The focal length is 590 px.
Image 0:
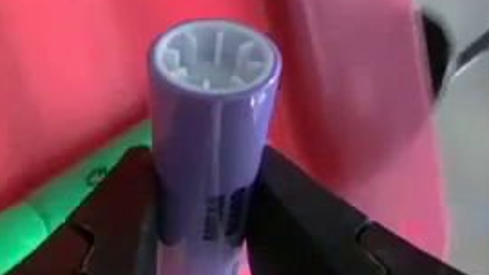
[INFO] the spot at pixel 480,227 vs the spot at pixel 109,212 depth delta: 2272 mm
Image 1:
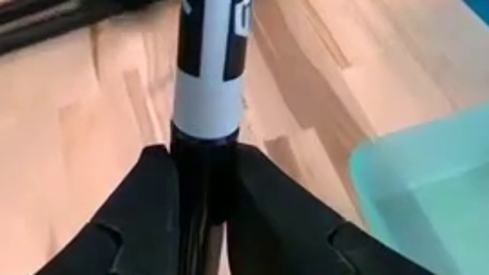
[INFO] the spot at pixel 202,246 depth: 102 mm
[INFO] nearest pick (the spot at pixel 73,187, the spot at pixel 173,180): the spot at pixel 173,180
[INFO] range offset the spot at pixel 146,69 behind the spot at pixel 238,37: 491 mm
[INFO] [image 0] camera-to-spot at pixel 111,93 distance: 202 mm
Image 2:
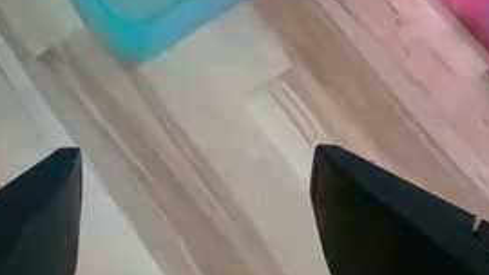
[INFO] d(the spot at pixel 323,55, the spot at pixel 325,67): 8 mm
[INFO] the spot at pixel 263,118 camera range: 330 mm
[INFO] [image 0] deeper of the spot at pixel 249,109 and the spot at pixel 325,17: the spot at pixel 325,17
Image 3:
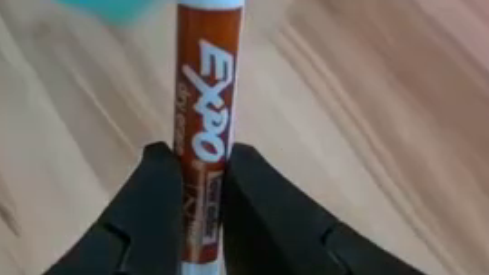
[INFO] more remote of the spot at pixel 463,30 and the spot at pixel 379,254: the spot at pixel 463,30
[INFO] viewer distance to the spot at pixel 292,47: 270 mm
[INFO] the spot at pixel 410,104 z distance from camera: 257 mm
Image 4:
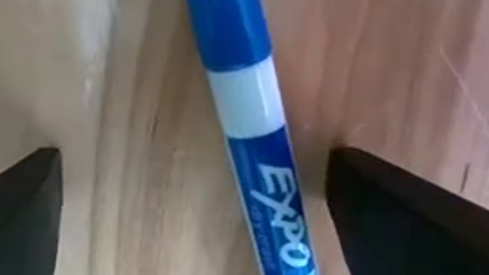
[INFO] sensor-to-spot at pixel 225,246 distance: 104 mm
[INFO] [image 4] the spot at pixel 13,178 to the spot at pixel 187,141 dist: 28 mm
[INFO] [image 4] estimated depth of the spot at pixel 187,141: 96 mm
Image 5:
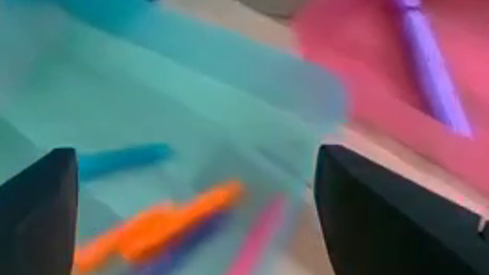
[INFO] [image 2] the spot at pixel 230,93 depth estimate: 330 mm
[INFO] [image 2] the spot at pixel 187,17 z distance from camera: 297 mm
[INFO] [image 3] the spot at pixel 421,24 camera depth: 260 mm
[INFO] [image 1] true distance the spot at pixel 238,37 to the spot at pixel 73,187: 452 mm
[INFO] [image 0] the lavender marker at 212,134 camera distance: 80 mm
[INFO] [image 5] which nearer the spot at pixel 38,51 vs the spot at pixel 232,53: the spot at pixel 232,53
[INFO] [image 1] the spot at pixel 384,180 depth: 472 mm
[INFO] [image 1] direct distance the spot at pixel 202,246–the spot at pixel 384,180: 386 mm
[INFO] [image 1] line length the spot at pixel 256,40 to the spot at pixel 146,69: 113 mm
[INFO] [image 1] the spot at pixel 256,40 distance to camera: 579 mm
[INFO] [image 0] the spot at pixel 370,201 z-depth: 275 mm
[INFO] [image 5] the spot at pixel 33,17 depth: 424 mm
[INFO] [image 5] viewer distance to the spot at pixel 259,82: 409 mm
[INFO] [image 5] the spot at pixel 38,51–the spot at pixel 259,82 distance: 179 mm
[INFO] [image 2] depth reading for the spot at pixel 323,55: 346 mm
